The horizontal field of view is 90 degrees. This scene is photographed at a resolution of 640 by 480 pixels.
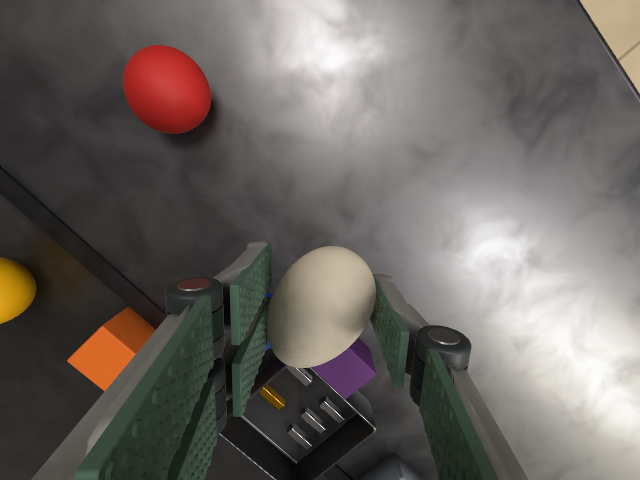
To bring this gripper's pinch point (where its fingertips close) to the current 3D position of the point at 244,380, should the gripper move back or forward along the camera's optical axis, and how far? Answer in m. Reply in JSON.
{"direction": "back", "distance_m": 0.037}

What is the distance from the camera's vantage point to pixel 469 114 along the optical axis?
0.297m

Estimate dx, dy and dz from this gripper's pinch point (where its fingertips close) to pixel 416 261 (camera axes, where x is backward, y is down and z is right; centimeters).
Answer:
(-15.8, -1.5, 10.0)

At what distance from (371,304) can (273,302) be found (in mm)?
52

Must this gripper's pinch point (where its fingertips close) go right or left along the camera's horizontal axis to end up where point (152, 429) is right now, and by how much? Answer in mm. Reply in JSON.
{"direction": "left", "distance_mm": 34}

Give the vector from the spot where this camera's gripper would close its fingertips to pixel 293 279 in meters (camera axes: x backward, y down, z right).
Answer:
(0.007, -0.017, -0.014)

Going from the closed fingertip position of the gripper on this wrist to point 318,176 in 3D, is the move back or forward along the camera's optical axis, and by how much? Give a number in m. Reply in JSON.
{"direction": "forward", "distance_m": 0.138}

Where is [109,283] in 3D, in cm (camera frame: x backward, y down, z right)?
(-33.2, 4.5, -21.9)

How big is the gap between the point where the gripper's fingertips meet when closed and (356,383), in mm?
177

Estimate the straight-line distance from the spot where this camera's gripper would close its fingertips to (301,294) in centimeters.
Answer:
2.1

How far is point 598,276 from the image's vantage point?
1.094 feet

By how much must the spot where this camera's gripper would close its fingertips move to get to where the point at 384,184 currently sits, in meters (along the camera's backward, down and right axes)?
(-0.140, -0.091, 0.063)

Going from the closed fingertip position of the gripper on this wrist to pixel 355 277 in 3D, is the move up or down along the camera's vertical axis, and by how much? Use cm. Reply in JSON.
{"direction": "up", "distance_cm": 1.9}

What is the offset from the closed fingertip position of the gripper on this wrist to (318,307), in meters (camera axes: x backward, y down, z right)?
(0.021, -0.005, -0.001)

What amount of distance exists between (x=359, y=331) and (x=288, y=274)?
48 millimetres

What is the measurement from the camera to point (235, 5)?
10.88 inches

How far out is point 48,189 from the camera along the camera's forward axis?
12.34 inches

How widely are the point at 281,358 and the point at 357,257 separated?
6.7 centimetres

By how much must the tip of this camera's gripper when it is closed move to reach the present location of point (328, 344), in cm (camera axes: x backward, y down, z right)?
(1.8, 1.3, 0.4)

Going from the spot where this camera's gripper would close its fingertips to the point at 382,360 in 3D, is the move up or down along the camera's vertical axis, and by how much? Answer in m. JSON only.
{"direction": "down", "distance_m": 0.097}
